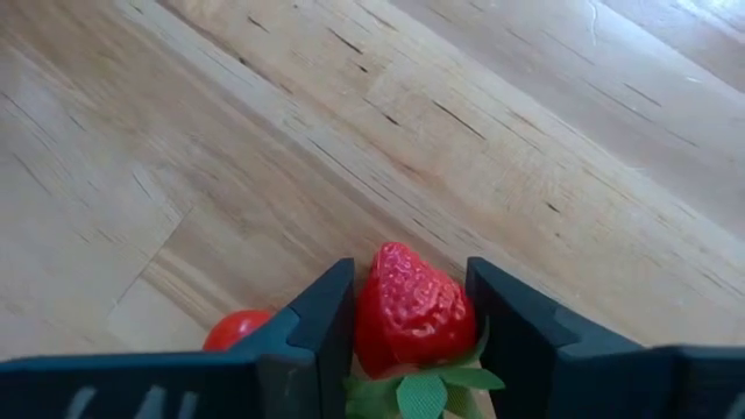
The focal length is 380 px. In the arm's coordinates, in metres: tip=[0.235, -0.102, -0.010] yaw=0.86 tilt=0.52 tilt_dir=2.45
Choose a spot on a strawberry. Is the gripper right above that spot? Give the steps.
Strawberry: at (410, 305)
Going straight down, the gripper lands at: (415, 275)
Offset right in the picture ≈ -0.003 m
Offset up in the picture ≈ -0.008 m
Picture right, in the arm's axes = (cos(yaw), sin(yaw)) = (cos(0.86), sin(0.86)) = (0.652, 0.758)
Picture up, in the arm's axes = (-sin(yaw), cos(yaw)) = (-0.758, 0.652)
Move = offset right × picture right + offset up × picture up = -0.003 × (0.652, 0.758) + (-0.008) × (-0.758, 0.652) = (0.004, -0.007) m
New position = tip + move = (0.235, -0.102) + (0.004, -0.007) = (0.239, -0.109) m
Distance to move = √(0.004² + (-0.007)²) = 0.008 m
Lined up (within 0.02 m)? 0.008 < 0.02, so yes
